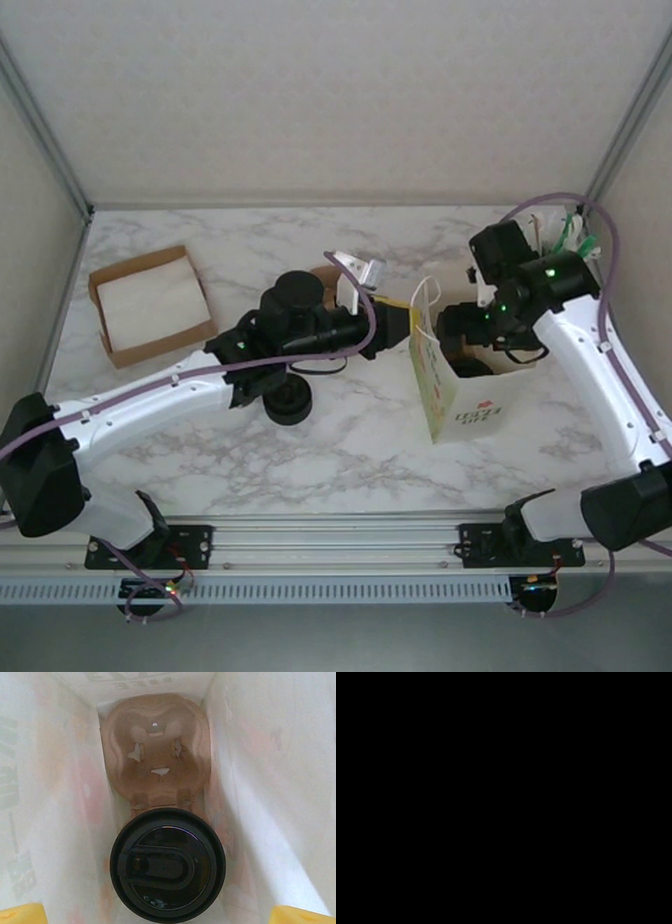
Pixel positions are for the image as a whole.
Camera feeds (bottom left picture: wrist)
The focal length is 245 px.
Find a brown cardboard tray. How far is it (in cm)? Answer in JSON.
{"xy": [156, 753], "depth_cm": 26.0}
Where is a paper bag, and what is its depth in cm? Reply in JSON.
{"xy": [8, 796], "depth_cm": 11.4}
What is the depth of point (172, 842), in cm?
17.9
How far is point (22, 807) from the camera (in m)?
0.125
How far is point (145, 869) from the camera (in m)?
0.178
